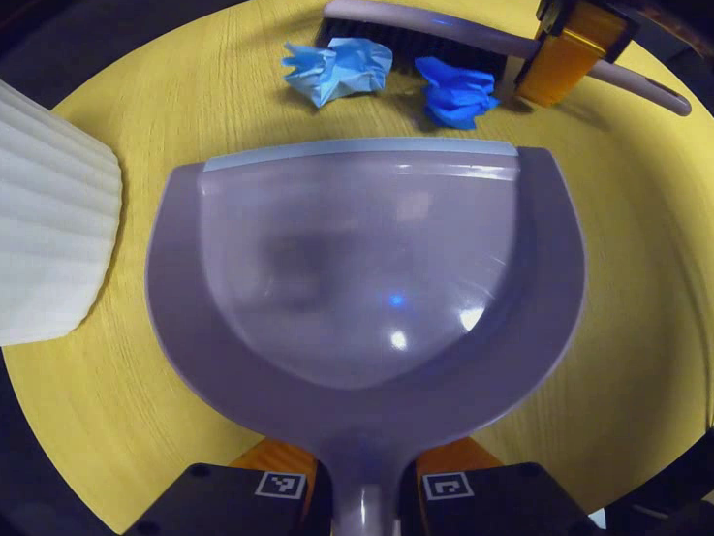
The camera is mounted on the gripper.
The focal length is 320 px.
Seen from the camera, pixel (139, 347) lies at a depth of 16.7 cm.
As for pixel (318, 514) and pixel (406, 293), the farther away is pixel (406, 293).
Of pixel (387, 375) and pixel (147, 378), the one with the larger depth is pixel (147, 378).
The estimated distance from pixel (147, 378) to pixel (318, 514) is 16.8 cm.
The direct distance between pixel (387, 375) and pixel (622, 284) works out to 17.9 cm.
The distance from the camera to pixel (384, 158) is 13.9 cm.
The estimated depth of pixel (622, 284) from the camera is 15.7 cm.
